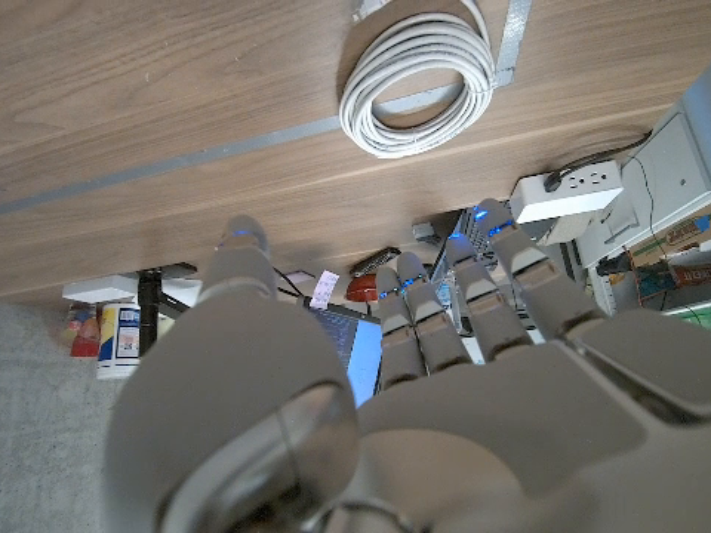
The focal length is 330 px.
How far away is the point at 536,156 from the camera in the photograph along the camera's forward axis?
463mm

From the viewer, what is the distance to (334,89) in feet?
1.09

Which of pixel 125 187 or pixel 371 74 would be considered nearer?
pixel 371 74

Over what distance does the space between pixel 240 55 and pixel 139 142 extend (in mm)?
166

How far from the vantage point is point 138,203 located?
483 millimetres

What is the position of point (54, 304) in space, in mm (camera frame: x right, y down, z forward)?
(-861, 102, 969)

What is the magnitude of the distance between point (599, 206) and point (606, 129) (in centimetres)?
14.1

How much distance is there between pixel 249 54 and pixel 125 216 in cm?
35.4

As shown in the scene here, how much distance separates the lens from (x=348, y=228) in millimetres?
631

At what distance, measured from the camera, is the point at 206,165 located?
1.377ft

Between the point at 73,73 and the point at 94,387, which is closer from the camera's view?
the point at 73,73

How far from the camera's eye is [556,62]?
322mm

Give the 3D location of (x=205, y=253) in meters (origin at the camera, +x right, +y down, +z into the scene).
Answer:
(-0.298, -0.021, 0.667)

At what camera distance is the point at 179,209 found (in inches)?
20.00

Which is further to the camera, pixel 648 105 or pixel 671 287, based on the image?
pixel 671 287

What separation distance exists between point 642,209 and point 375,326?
52.97 inches

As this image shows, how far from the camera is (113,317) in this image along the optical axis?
1026 millimetres

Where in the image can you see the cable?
[421,76]
